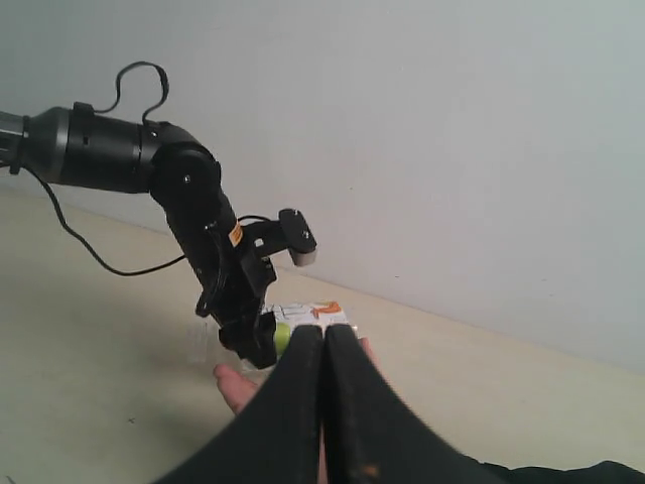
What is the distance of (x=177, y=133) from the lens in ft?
1.271

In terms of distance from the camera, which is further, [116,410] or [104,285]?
[104,285]

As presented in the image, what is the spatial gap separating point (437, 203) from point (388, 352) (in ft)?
0.709

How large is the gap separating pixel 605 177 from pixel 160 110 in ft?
2.110

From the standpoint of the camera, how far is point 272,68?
0.712 m

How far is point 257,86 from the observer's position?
2.389 feet

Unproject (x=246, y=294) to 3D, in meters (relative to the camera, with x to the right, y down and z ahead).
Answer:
(-0.063, 0.061, 0.419)

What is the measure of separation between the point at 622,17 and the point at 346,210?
410 mm

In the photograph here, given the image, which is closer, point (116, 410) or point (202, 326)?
point (116, 410)

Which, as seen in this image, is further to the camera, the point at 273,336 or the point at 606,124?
the point at 606,124

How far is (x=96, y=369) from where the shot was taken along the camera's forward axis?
21.30 inches

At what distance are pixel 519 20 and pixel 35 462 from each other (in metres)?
0.671

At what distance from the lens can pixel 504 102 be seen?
0.625m

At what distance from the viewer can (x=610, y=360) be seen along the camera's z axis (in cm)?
68.9

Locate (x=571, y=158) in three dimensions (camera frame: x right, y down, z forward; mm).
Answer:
(311, -79, 621)

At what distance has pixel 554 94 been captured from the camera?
0.604 metres

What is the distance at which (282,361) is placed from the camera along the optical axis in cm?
9.6

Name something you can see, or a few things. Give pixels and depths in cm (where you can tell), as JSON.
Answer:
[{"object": "pale wall", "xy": [454, 151], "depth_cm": 66.6}, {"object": "bottle", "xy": [303, 314]}]
